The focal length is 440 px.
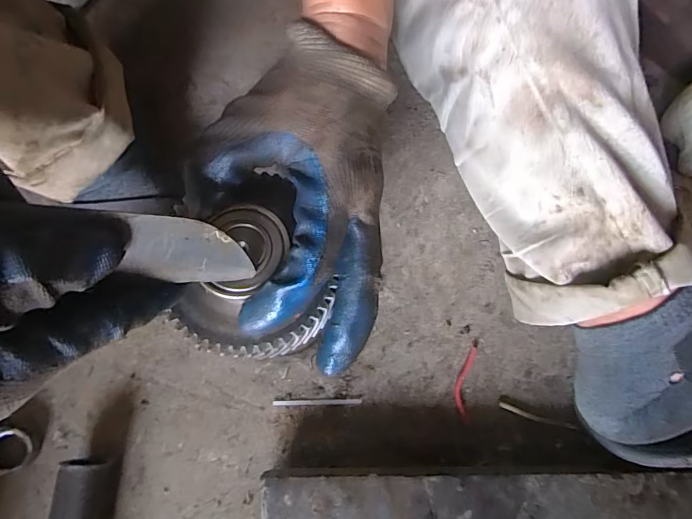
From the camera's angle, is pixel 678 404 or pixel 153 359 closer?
pixel 678 404

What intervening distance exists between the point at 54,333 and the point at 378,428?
25.1cm

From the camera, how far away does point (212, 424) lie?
355 millimetres

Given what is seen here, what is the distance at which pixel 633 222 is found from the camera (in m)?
0.258

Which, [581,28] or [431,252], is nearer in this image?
[581,28]

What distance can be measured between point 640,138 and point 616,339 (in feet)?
0.420

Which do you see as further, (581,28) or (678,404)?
(678,404)

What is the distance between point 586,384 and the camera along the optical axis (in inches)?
12.01

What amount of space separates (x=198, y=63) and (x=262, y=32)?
7.4cm

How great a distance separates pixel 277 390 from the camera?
14.15 inches

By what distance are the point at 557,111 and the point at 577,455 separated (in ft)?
0.835

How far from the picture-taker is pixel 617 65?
0.242 meters

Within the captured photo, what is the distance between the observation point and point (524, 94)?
25.4 cm

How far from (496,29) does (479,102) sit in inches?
1.71

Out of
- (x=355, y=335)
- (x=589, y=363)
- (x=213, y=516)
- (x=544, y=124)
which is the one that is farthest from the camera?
(x=213, y=516)

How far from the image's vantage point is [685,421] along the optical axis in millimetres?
277

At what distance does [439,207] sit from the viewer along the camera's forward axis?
404 mm

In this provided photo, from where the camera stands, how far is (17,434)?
0.340m

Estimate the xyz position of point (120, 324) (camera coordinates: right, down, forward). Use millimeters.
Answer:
(-90, 26, 181)

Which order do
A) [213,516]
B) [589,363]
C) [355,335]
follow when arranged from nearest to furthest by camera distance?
[355,335] < [589,363] < [213,516]

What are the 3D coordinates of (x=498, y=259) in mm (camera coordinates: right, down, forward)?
(135, 0, 389)

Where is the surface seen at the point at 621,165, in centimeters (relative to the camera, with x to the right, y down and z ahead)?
(16.0, -5.5, 25.2)

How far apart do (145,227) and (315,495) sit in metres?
0.223
